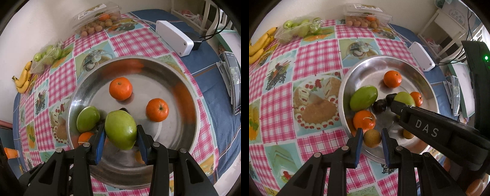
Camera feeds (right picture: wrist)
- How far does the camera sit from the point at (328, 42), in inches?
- 7.8 inches.
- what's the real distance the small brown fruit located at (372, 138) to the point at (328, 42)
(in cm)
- 27.0 centimetres.
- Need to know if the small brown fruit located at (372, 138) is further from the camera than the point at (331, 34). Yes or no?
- No.
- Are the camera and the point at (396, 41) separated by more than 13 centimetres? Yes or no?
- Yes.
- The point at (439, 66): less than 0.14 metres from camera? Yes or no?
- No.
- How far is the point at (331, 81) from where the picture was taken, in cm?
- 17.4 centimetres.
